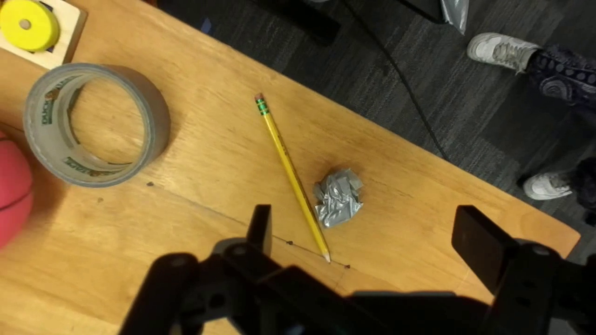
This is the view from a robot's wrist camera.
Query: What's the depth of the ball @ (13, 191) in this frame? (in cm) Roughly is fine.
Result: I'd estimate 25 cm.
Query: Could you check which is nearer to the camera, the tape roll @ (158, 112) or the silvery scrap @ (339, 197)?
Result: The tape roll, I think.
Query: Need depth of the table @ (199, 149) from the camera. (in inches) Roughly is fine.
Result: That's 12 in.
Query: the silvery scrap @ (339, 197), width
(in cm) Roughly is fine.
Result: I'd say 5 cm.
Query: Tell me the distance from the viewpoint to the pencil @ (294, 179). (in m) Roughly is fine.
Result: Looks like 0.32 m.
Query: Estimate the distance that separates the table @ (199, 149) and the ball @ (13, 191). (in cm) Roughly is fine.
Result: That's roughly 14 cm.
